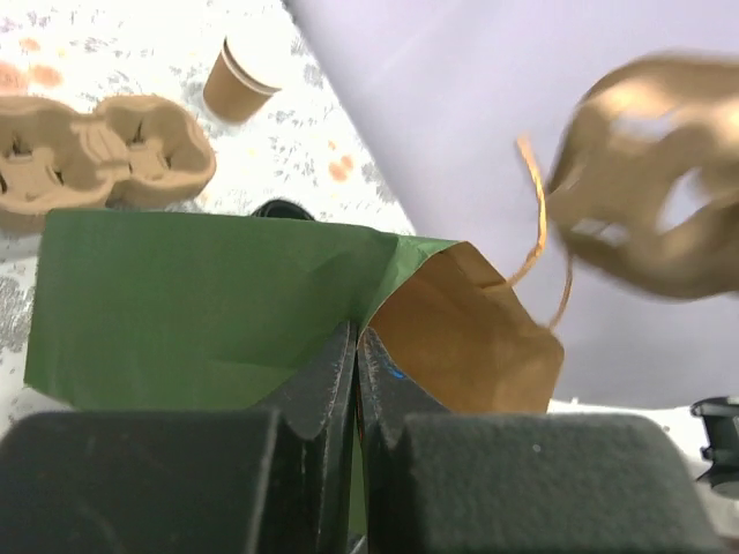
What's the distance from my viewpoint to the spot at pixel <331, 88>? Approximately 0.860 m
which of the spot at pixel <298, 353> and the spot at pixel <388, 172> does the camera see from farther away The spot at pixel <388, 172>
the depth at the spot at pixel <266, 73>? Approximately 0.537 m
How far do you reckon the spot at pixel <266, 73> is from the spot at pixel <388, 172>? Approximately 0.352 m
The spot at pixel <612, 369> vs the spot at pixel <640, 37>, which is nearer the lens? The spot at pixel <640, 37>
